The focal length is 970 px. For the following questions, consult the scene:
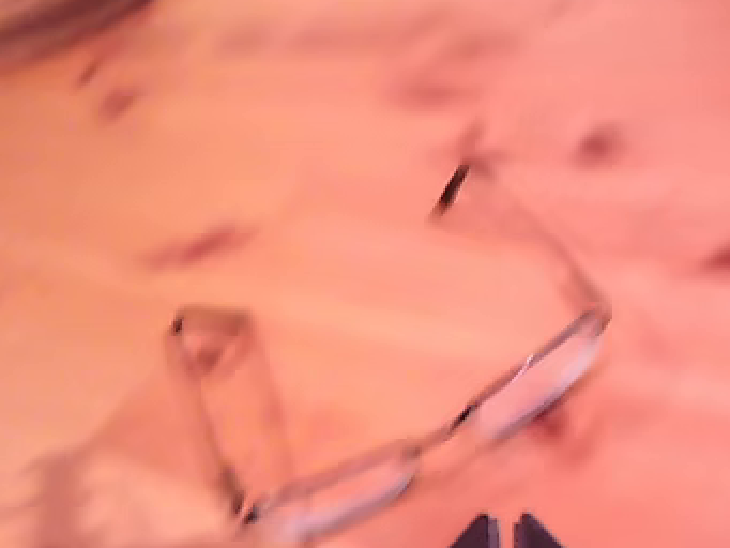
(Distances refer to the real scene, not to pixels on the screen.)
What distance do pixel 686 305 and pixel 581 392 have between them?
48mm

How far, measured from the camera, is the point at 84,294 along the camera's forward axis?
1.588ft

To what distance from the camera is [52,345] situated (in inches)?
18.08

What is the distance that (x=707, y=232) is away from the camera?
337 mm

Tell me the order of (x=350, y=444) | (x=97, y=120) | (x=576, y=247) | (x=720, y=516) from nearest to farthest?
(x=720, y=516) → (x=350, y=444) → (x=576, y=247) → (x=97, y=120)

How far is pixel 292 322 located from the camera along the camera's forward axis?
0.398 meters

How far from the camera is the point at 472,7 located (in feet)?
1.837

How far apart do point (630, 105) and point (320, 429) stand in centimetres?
19.9

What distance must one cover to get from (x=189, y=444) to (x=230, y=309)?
0.248 ft

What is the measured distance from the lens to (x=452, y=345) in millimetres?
347

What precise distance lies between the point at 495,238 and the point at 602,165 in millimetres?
55

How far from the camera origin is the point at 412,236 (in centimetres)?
41.0

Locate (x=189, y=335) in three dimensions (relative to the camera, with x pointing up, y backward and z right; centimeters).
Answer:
(-2.6, -42.0, -7.3)

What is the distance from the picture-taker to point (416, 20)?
576 millimetres

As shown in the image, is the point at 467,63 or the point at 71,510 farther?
the point at 467,63

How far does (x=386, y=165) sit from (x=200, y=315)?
111 millimetres

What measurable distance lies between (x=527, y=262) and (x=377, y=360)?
2.69 inches

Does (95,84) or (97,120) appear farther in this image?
(95,84)

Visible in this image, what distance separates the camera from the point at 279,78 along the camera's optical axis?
0.587 metres

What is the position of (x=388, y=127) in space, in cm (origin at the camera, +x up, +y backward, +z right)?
(7.3, -49.1, 1.2)

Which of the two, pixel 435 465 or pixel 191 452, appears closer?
pixel 435 465

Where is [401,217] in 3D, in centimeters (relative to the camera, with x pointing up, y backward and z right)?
(2.5, -42.5, 1.6)

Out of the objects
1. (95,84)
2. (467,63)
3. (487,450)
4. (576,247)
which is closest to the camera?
(487,450)
